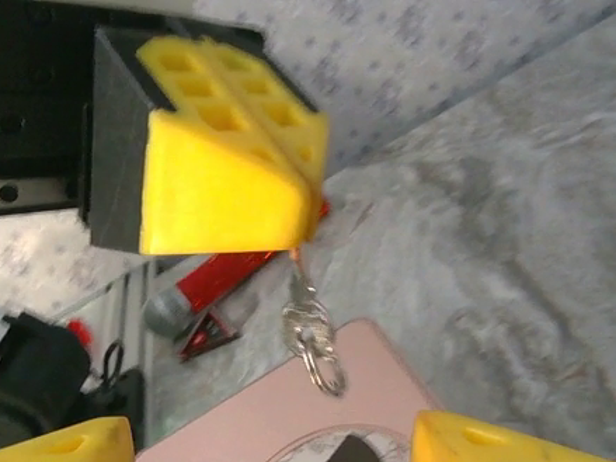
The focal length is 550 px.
**Question:** Estimate the camera's range to the point at (x=425, y=372). (in centimetres) Tell me briefly.
**Answer:** Close to 39.3 cm.

**Question:** Along the viewing direction, how far away is the point at (x=406, y=139) in centimetres? Tell me briefly.
**Answer:** It's about 66.3 cm away.

**Question:** Check whether the point at (x=117, y=159) lies at a greater depth than the point at (x=406, y=232).
**Answer:** No

**Question:** What's the depth to the key at (x=306, y=312) in centimetres? Tell me briefly.
**Answer:** Somewhere near 12.5 cm.

**Question:** If I'm looking through this camera, how far away is the point at (x=256, y=90) in centimetres? Tell me briefly.
**Answer:** It's roughly 14.4 cm from the lens.

**Question:** How far does the point at (x=117, y=159) sit from the key at (x=306, y=312) in centimetres? Tell me briefly.
**Answer:** roughly 5.9 cm

